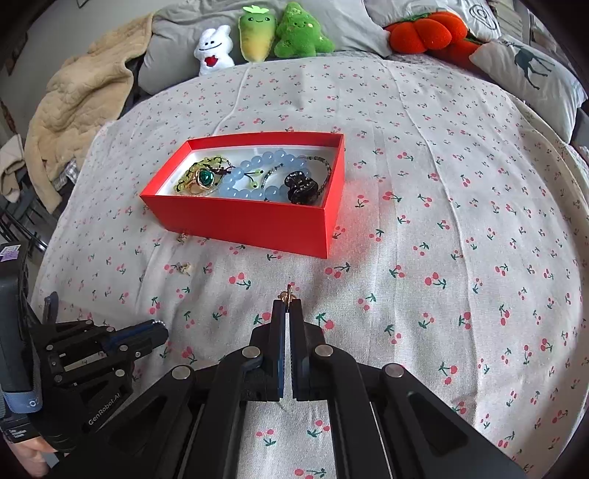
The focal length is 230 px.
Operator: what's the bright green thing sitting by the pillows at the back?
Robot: it's a green plush toy.
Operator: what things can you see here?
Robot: there's an open box of jewelry on a bed, a few small pieces lying on the sheet, some plush toys, pillows, a tan fleecy throw and a black gripper.
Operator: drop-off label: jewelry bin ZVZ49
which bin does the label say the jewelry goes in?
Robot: the label says it goes in jewelry bin ZVZ49.
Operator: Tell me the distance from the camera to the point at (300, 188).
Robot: approx. 156 mm
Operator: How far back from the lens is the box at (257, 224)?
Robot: approx. 166 mm
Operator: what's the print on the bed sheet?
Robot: small red cherries with green leaves
